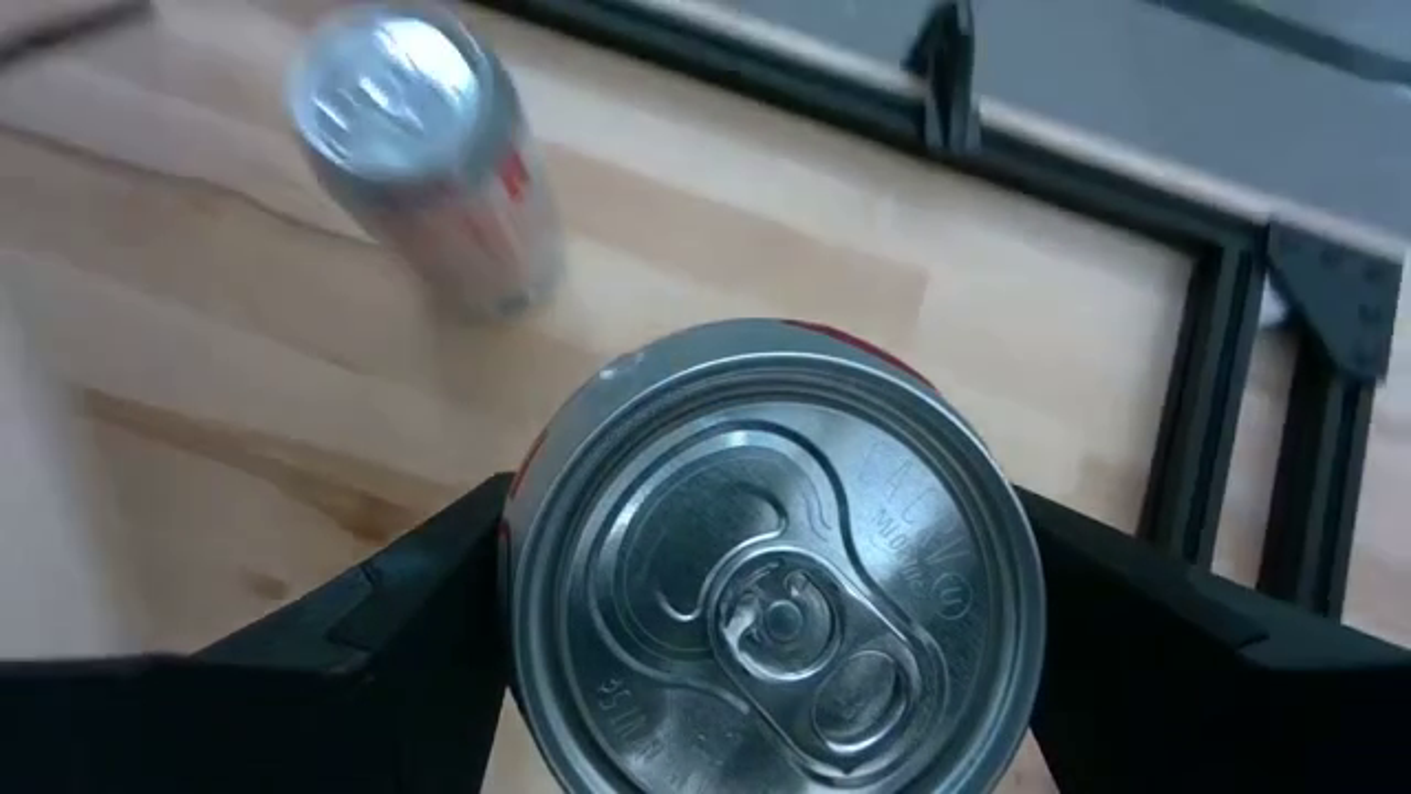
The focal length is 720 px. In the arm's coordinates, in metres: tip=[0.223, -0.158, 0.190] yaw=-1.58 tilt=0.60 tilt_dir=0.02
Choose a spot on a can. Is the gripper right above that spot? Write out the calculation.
Can: at (772, 561)
Spot straight below the gripper: (771, 512)
Gap right in the picture ≈ -0.002 m
Gap up in the picture ≈ -0.007 m
Picture right, in the arm's axes = (cos(yaw), sin(yaw)) = (cos(-1.58), sin(-1.58)) = (-0.009, -1.000)
Picture up, in the arm's axes = (-sin(yaw), cos(yaw)) = (1.000, -0.009)
Move = gap right × picture right + gap up × picture up = -0.002 × (-0.009, -1.000) + (-0.007) × (1.000, -0.009) = (-0.007, 0.002) m
Target = tip + move = (0.223, -0.158) + (-0.007, 0.002) = (0.216, -0.156) m
Length of the move = √((-0.007)² + 0.002²) = 0.007 m
Lined up (within 0.02 m)? 0.007 < 0.02, so yes
